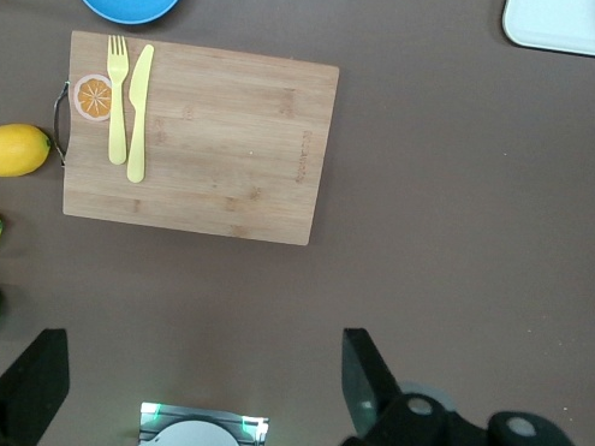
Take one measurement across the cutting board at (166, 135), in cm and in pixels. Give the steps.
Actual span ≈ 32.4 cm
Opposite edges: (70, 122), (323, 157)
Apparent span = √((323 - 70)² + (157 - 122)²) = 255 px
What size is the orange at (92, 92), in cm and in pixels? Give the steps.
Actual span ≈ 5.6 cm
Opposite edges: (92, 75), (92, 120)
Apparent span = 120 - 75 = 45 px
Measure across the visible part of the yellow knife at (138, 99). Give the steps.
Actual span ≈ 16.5 cm
Opposite edges: (133, 182), (142, 51)
Apparent span = √((142 - 133)² + (182 - 51)²) = 131 px
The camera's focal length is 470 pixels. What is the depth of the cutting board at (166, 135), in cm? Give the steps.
Distance from the camera = focal length × actual span / apparent span = 470 × 32.4 / 255 = 59.7 cm
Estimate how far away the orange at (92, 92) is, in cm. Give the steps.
Distance from the camera = focal length × actual span / apparent span = 470 × 5.6 / 45 = 58.5 cm
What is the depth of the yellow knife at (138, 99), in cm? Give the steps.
Distance from the camera = focal length × actual span / apparent span = 470 × 16.5 / 131 = 59.2 cm
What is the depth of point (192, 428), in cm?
68.9
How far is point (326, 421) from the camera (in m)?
0.704
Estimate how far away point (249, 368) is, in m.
0.682
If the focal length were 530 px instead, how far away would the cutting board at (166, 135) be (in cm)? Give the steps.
Distance from the camera = focal length × actual span / apparent span = 530 × 32.4 / 255 = 67.3 cm
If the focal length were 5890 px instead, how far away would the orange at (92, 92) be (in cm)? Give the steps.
Distance from the camera = focal length × actual span / apparent span = 5890 × 5.6 / 45 = 733.0 cm
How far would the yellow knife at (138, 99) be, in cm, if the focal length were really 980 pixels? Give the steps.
Distance from the camera = focal length × actual span / apparent span = 980 × 16.5 / 131 = 123.4 cm
